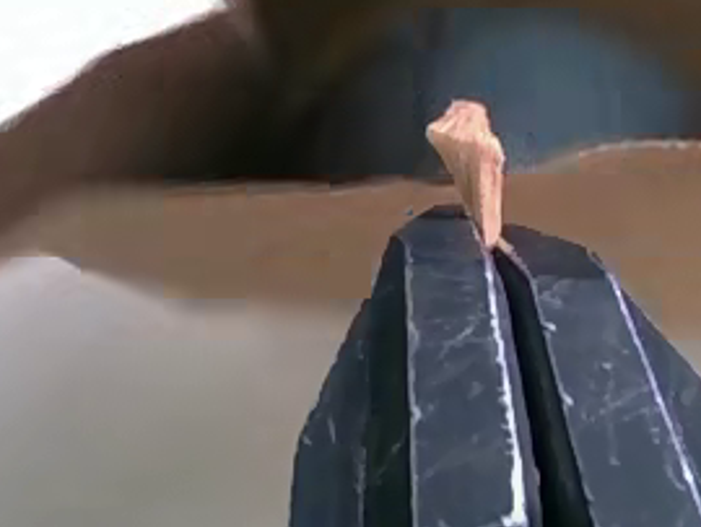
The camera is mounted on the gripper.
From the lens, point column 647, row 520 is about 59 millimeters away.
From the lens, point column 460, row 120 is about 100 millimeters away.
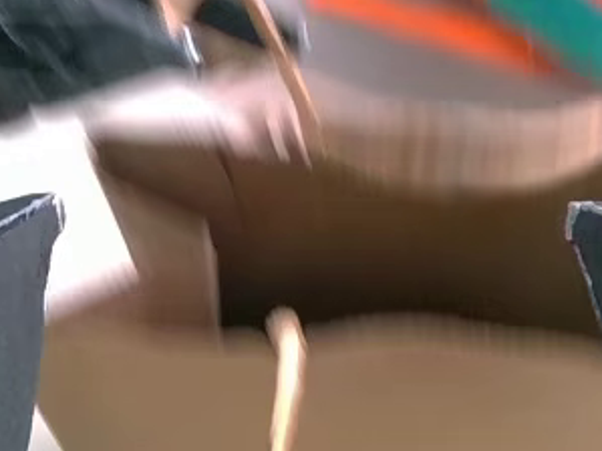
From the lens, point column 454, row 49 is about 434 millimeters away.
From the lens, point column 556, row 67 is about 421 millimeters away.
